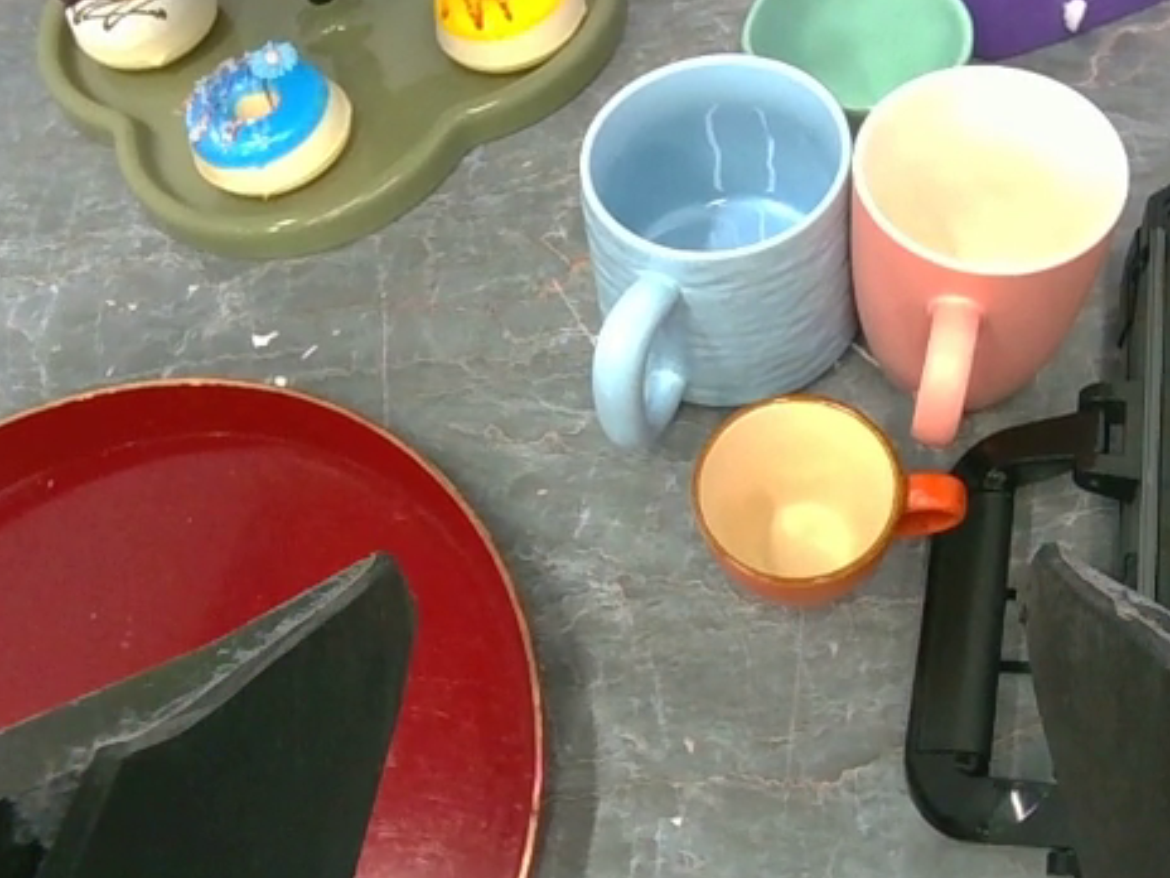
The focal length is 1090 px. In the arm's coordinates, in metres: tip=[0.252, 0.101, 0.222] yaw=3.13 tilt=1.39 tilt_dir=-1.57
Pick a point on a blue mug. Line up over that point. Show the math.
Blue mug: pixel (719, 137)
Spot straight below the gripper: (776, 847)
Error right in the picture ≈ -0.014 m
Error up in the picture ≈ 0.238 m
Picture right, in the arm's axes = (cos(yaw), sin(yaw)) = (cos(3.13), sin(3.13)) = (-1.000, 0.012)
Picture up, in the arm's axes = (-sin(yaw), cos(yaw)) = (-0.012, -1.000)
Move = error right × picture right + error up × picture up = -0.014 × (-1.000, 0.012) + 0.238 × (-0.012, -1.000) = (0.011, -0.238) m
New position = tip + move = (0.252, 0.101) + (0.011, -0.238) = (0.263, -0.137) m
Length of the move = √(0.011² + (-0.238)²) = 0.238 m
Lined up to begin with (within 0.02 m)? 0.238 ≥ 0.02, so no
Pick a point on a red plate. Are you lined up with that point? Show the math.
Red plate: pixel (127, 518)
Spot straight below the gripper: (776, 847)
Error right in the picture ≈ -0.241 m
Error up in the picture ≈ 0.120 m
Picture right, in the arm's axes = (cos(yaw), sin(yaw)) = (cos(3.13), sin(3.13)) = (-1.000, 0.012)
Picture up, in the arm's axes = (-sin(yaw), cos(yaw)) = (-0.012, -1.000)
Move = error right × picture right + error up × picture up = -0.241 × (-1.000, 0.012) + 0.120 × (-0.012, -1.000) = (0.240, -0.123) m
New position = tip + move = (0.252, 0.101) + (0.240, -0.123) = (0.492, -0.022) m
Length of the move = √(0.240² + (-0.123)²) = 0.270 m
Lined up (within 0.02 m)? 0.270 ≥ 0.02, so no
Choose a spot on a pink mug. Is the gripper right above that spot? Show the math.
Pink mug: pixel (987, 162)
Spot straight below the gripper: (776, 847)
Error right in the picture ≈ 0.076 m
Error up in the picture ≈ 0.197 m
Picture right, in the arm's axes = (cos(yaw), sin(yaw)) = (cos(3.13), sin(3.13)) = (-1.000, 0.012)
Picture up, in the arm's axes = (-sin(yaw), cos(yaw)) = (-0.012, -1.000)
Move = error right × picture right + error up × picture up = 0.076 × (-1.000, 0.012) + 0.197 × (-0.012, -1.000) = (-0.078, -0.196) m
New position = tip + move = (0.252, 0.101) + (-0.078, -0.196) = (0.174, -0.095) m
Length of the move = √((-0.078)² + (-0.196)²) = 0.211 m
Lined up (within 0.02 m)? 0.211 ≥ 0.02, so no
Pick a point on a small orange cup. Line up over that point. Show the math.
Small orange cup: pixel (808, 498)
Spot straight below the gripper: (776, 847)
Error right in the picture ≈ 0.013 m
Error up in the picture ≈ 0.094 m
Picture right, in the arm's axes = (cos(yaw), sin(yaw)) = (cos(3.13), sin(3.13)) = (-1.000, 0.012)
Picture up, in the arm's axes = (-sin(yaw), cos(yaw)) = (-0.012, -1.000)
Move = error right × picture right + error up × picture up = 0.013 × (-1.000, 0.012) + 0.094 × (-0.012, -1.000) = (-0.014, -0.094) m
New position = tip + move = (0.252, 0.101) + (-0.014, -0.094) = (0.238, 0.007) m
Length of the move = √((-0.014)² + (-0.094)²) = 0.095 m
Lined up to begin with (within 0.02 m)? 0.095 ≥ 0.02, so no
